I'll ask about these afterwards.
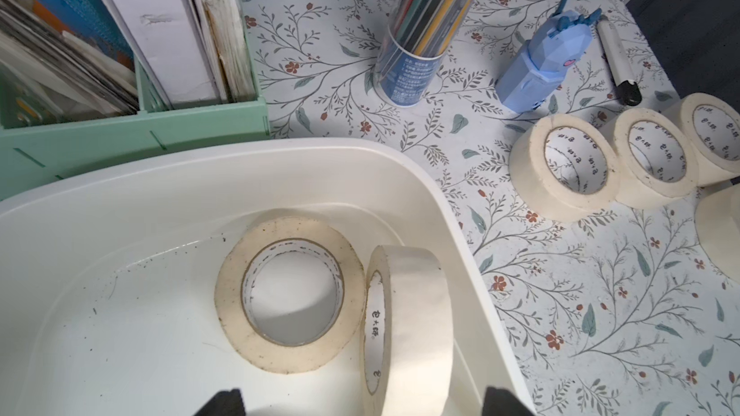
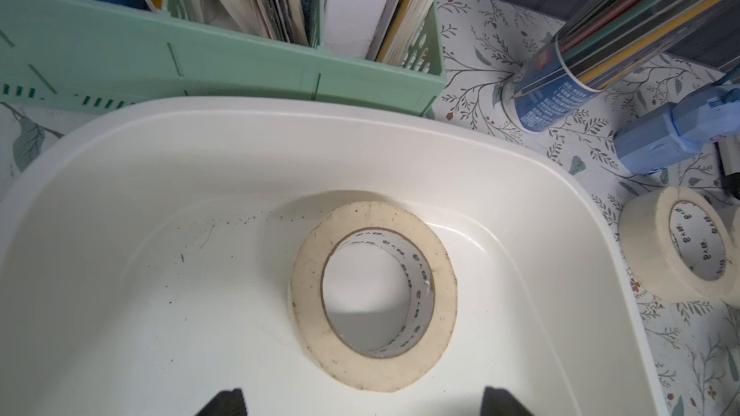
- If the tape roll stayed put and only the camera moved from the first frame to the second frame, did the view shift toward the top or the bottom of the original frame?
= the top
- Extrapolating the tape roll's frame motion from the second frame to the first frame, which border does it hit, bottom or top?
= top
